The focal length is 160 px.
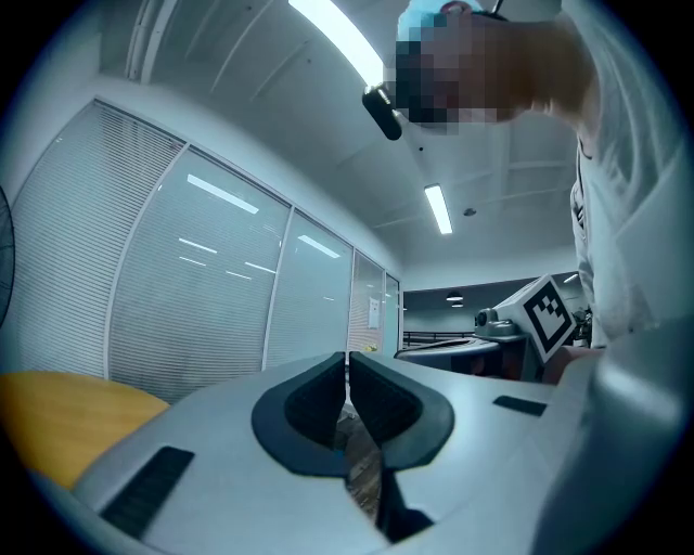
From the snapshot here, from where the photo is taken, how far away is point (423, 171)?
7.427ft

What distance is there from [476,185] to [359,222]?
2.272 m

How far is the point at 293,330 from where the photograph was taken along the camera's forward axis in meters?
1.395

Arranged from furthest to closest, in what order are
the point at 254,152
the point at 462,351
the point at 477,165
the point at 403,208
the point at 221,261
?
the point at 403,208 > the point at 477,165 > the point at 254,152 > the point at 221,261 > the point at 462,351

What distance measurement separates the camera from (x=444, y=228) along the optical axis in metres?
2.336

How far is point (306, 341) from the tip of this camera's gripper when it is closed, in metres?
1.544

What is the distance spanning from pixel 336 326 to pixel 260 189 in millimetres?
1616

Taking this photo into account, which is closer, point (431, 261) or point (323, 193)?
point (323, 193)

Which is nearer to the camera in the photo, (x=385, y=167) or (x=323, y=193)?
(x=323, y=193)

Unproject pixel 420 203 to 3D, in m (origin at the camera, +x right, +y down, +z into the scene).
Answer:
(1.399, -1.403, 2.818)

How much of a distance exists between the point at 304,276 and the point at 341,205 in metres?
1.232

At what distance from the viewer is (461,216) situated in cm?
301.5

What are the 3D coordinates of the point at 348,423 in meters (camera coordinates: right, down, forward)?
(0.023, 1.819, 1.626)

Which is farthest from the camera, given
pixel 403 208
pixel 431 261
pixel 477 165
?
pixel 431 261

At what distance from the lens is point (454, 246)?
330.4 cm

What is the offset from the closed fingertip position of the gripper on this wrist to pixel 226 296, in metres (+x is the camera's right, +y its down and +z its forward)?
(-0.846, 0.085, 0.875)

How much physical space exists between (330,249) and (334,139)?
1562mm

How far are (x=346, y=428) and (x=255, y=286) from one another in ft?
6.128

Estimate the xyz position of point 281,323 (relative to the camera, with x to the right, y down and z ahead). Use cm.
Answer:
(-55.5, 40.0, 130.9)

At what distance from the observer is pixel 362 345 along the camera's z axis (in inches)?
88.25

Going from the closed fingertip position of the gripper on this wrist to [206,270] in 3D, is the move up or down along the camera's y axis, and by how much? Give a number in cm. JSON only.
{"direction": "up", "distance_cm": 9.4}

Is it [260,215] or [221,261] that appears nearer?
[221,261]

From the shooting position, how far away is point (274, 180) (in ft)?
4.442

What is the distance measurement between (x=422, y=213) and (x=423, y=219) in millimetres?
226

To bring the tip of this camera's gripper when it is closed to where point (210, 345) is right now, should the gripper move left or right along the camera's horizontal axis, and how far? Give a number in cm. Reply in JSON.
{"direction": "left", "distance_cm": 90.5}

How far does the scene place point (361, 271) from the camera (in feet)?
7.913

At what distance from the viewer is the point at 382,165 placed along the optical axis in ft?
7.220
